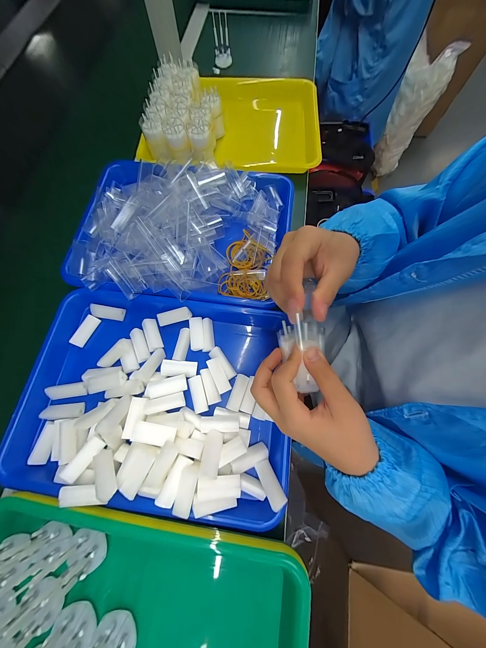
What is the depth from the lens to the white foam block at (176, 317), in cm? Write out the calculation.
Opposite edges: (157, 321), (191, 312)
Physical span across the view ≈ 4.9 cm
Span in pixels = sqrt((191 - 157)^2 + (321 - 312)^2) = 35 px
Focal length ≈ 230 px
Distance from the camera = focal length * physical span / span in pixels = 230 * 4.9 / 35 = 32.2 cm
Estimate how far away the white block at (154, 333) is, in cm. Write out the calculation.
Opposite edges: (145, 318), (155, 350)
Physical span across the view ≈ 4.8 cm
Span in pixels = sqrt((155 - 145)^2 + (350 - 318)^2) = 34 px
Distance from the camera = focal length * physical span / span in pixels = 230 * 4.8 / 34 = 32.5 cm
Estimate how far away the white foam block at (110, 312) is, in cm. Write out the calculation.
Opposite edges: (89, 310), (125, 316)
Physical span across the view ≈ 5.3 cm
Span in pixels = sqrt((125 - 89)^2 + (316 - 310)^2) = 36 px
Distance from the camera = focal length * physical span / span in pixels = 230 * 5.3 / 36 = 33.9 cm
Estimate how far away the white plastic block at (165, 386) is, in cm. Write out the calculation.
Opposite edges: (144, 391), (187, 383)
Physical span across the view ≈ 5.4 cm
Span in pixels = sqrt((187 - 144)^2 + (391 - 383)^2) = 44 px
Distance from the camera = focal length * physical span / span in pixels = 230 * 5.4 / 44 = 28.2 cm
